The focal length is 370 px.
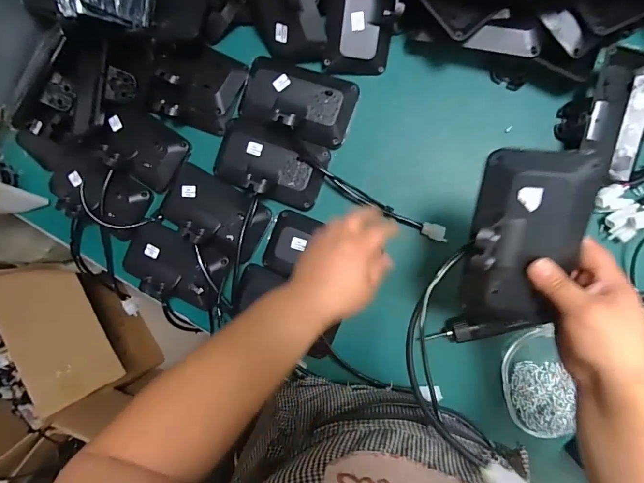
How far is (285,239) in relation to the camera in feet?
1.688

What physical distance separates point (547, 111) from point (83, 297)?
123.8cm

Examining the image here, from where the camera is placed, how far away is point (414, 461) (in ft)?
0.954

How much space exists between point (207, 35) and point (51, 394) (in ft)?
3.357

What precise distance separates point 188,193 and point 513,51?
18.12 inches

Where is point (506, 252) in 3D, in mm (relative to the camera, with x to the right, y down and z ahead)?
(162, 11, 327)

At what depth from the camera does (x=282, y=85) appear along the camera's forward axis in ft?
1.690

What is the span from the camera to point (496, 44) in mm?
468

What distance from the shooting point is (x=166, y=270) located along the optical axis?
1.803ft

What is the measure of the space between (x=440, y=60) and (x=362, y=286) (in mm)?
348

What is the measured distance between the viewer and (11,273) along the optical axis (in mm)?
939

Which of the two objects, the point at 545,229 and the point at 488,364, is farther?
the point at 488,364

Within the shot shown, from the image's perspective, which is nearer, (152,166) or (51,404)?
(152,166)

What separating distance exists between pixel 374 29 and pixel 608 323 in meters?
0.428

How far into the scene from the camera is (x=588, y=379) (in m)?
0.308

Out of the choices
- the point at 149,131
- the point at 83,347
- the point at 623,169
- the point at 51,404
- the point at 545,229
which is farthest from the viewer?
the point at 83,347

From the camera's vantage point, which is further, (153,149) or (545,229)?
(153,149)

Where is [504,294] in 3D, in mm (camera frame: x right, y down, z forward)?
(172, 51, 348)

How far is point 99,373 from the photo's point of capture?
112.7 centimetres

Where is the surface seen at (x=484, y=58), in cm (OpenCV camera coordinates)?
(21.6, -24.3, 50.7)

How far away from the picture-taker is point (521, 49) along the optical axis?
46.2 cm

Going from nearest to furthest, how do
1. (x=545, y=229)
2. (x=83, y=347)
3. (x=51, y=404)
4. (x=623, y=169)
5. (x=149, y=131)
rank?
(x=545, y=229)
(x=623, y=169)
(x=149, y=131)
(x=51, y=404)
(x=83, y=347)

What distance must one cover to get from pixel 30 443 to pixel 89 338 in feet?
1.022
